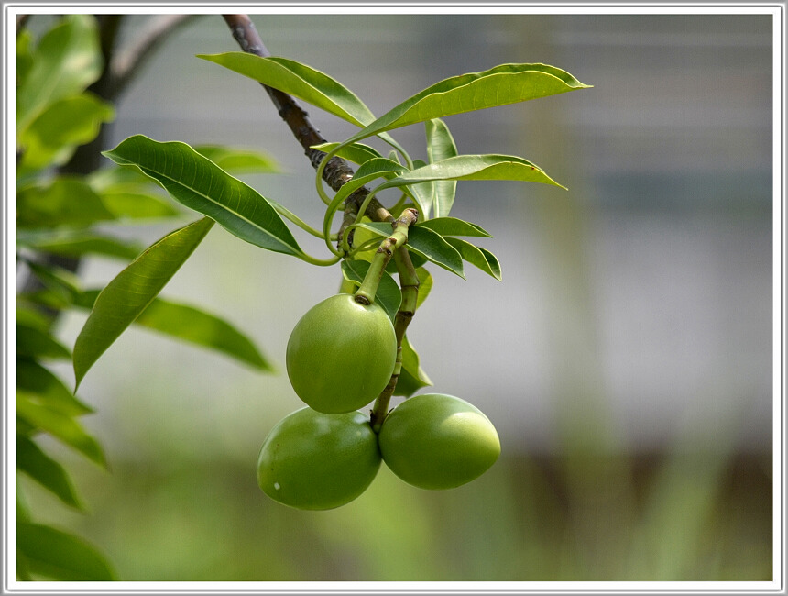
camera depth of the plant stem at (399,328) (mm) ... 582
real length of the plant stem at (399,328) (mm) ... 118
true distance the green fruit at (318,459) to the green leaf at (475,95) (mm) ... 209
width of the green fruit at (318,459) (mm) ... 55
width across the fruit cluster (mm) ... 114
